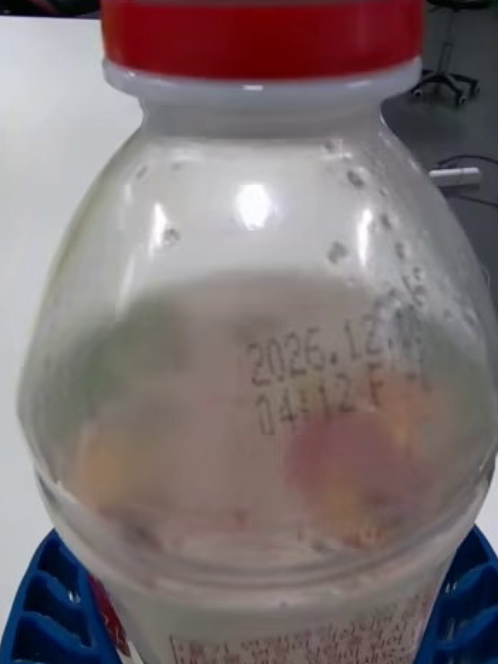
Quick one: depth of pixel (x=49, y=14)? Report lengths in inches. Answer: About 89.5 inches from the camera.
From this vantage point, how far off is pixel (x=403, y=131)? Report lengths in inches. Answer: Around 103.5 inches.
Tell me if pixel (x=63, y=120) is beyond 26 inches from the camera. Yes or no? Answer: No
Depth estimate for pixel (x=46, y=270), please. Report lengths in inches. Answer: The depth is 13.9 inches.
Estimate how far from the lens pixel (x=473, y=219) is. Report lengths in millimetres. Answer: 2044 millimetres.
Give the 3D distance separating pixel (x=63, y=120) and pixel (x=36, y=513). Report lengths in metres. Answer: Around 0.415 metres, point to point.
